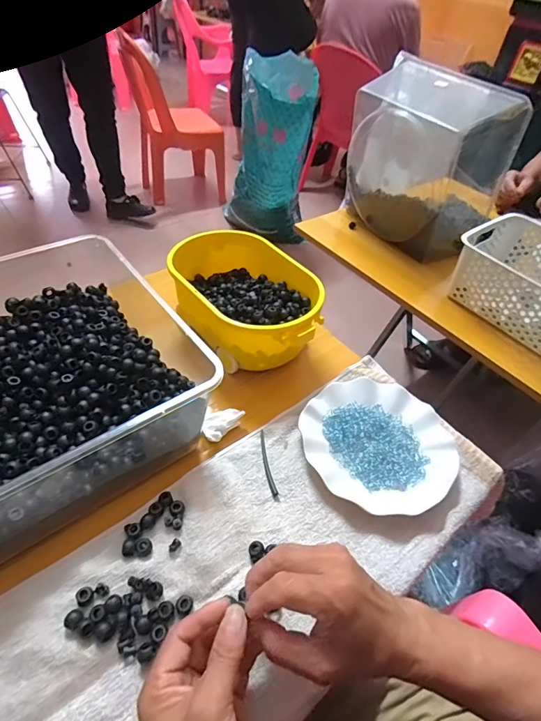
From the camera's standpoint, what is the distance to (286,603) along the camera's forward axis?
0.278 metres

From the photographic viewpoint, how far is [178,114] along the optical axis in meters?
1.993

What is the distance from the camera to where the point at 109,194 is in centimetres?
176.4

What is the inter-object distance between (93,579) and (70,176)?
1.935 m

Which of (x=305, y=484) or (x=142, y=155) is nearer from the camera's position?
(x=305, y=484)

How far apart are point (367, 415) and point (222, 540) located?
0.237 meters

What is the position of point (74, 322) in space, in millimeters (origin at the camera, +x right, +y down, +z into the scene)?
(-241, -47, 493)

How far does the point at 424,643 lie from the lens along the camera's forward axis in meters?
0.295

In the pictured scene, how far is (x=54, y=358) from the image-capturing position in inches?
18.27

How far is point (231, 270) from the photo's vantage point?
0.666 meters

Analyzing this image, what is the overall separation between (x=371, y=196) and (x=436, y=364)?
67.4 centimetres

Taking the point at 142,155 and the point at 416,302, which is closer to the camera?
the point at 416,302

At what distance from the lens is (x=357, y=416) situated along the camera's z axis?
0.519 m

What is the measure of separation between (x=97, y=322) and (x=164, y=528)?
0.857 feet

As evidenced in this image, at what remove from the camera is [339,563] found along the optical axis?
0.291 meters

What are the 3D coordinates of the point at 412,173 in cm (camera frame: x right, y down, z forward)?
(50.3, -66.4, 142.3)

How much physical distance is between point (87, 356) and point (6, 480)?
146 millimetres

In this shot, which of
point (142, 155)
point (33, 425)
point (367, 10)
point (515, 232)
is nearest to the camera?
point (33, 425)

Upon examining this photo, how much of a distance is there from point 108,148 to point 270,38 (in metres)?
0.958

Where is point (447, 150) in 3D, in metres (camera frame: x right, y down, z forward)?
(0.588, -0.697, 1.334)

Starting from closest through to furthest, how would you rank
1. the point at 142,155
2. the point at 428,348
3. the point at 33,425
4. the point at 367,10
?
1. the point at 33,425
2. the point at 428,348
3. the point at 367,10
4. the point at 142,155

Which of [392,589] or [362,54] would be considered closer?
[392,589]

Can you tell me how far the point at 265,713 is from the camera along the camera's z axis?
1.064 feet
